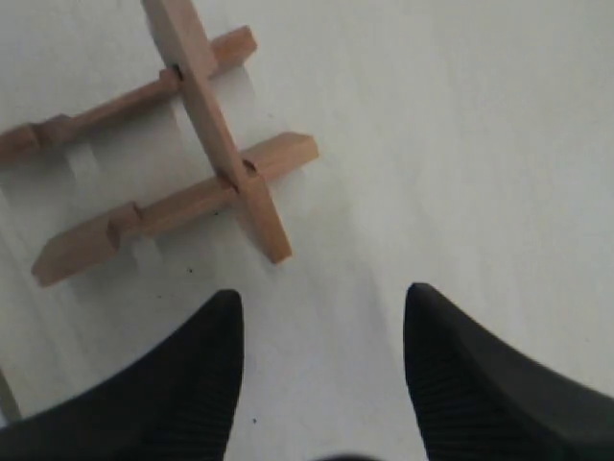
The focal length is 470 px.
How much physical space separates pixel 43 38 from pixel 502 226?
0.527 ft

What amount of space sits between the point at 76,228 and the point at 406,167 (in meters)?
0.105

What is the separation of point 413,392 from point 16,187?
4.60 inches

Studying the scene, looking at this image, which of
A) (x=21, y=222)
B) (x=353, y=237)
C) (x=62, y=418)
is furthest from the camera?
(x=353, y=237)

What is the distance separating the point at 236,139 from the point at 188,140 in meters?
0.014

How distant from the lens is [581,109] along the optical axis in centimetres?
18.4

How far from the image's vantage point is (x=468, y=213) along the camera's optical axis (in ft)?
0.564

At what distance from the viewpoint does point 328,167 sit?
155 mm

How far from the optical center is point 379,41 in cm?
15.8

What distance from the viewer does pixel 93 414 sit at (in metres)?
0.063

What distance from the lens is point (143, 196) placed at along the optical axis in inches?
5.45

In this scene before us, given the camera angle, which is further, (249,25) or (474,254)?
(474,254)

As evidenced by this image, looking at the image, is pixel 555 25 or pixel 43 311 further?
pixel 555 25

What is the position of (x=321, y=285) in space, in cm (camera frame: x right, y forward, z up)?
(0.5, 15.7, -2.5)

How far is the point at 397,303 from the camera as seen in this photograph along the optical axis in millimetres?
166

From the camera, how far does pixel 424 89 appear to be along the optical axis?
0.164 metres

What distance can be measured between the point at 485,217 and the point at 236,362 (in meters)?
0.109

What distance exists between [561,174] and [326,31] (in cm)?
10.6

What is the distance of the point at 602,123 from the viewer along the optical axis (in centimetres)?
18.8

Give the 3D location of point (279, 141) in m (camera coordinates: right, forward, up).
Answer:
(-0.008, 0.145, 0.021)

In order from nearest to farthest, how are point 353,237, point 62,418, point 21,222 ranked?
point 62,418 → point 21,222 → point 353,237

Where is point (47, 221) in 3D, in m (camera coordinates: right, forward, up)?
(-0.072, 0.133, -0.003)
